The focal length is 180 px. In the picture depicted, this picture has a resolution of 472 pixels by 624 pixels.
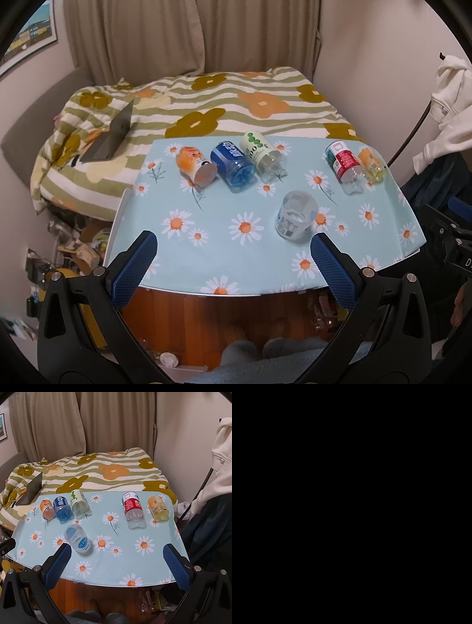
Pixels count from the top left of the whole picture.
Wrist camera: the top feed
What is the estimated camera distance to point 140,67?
124.2cm

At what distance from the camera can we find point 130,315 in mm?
732

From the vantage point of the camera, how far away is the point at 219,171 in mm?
388

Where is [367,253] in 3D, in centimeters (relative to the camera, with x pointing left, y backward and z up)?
(-27.5, -28.1, -14.9)

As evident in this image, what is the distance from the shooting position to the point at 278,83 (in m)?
1.17

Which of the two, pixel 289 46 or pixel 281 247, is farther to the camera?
pixel 289 46

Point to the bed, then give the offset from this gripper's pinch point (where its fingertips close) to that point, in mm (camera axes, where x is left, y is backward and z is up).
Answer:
(206, 103), offset (156, -814, 463)

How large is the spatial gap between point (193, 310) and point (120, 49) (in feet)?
6.70

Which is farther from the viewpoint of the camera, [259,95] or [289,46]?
[289,46]

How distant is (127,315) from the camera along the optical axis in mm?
726

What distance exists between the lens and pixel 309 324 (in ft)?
2.35

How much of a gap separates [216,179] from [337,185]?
0.29m

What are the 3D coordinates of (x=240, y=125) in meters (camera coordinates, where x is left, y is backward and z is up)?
(-0.026, -0.799, 0.253)

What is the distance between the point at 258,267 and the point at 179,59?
5.088ft

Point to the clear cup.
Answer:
(295,215)

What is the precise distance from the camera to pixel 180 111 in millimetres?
957

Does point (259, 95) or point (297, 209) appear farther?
point (259, 95)

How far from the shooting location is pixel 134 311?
29.66 inches

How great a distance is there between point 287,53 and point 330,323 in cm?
206.6
